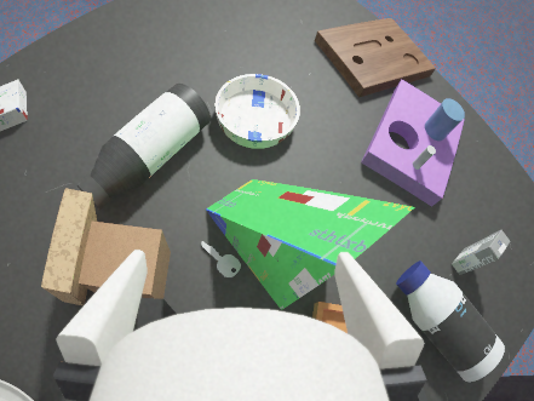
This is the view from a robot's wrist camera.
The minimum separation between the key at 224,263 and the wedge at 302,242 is 4 millimeters.
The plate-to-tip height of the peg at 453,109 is 41 millimeters.
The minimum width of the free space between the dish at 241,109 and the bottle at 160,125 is 8 millimeters.
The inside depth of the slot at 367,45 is 4 millimeters.
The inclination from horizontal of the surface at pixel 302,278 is 90 degrees.
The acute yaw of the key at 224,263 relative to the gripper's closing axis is 41 degrees.
